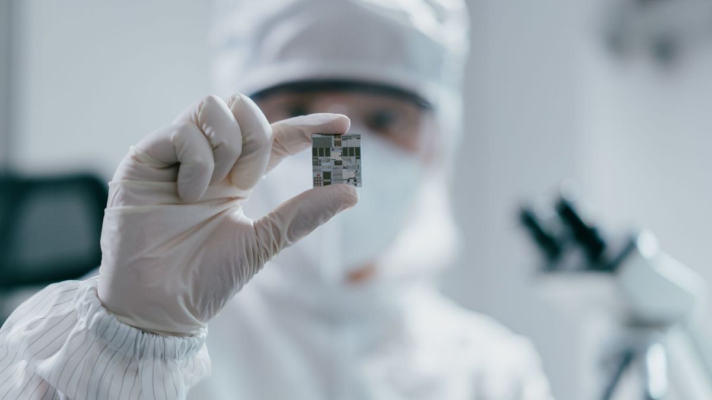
what is distance of the protective face mask seen at column 359, row 220 to the camera
Options: 27.5 inches | 16.1 inches | 5.5 inches | 9.4 inches
27.5 inches
Taking 30 inches as the threshold, is the white latex glove beyond it from the camera?
Options: No | Yes
No
At what distance from the camera does the silicon microchip appear?
Options: 32.0 inches | 15.1 inches | 7.1 inches | 67.7 inches
15.1 inches
Does the spot at pixel column 243, row 176 or the spot at pixel column 632, row 214 sit farther from the camera?
Options: the spot at pixel column 632, row 214 | the spot at pixel column 243, row 176
the spot at pixel column 632, row 214
How far back from the lens is the spot at pixel column 146, row 165?
Options: 9.0 inches | 14.5 inches
14.5 inches
Is the spot at pixel column 51, row 343 at less than 30 inches from the camera?
Options: No | Yes
Yes
what's the real distance the white latex glove seen at column 202, row 212 to the protective face mask seen at column 359, row 220
Options: 12.9 inches | 6.3 inches
12.9 inches
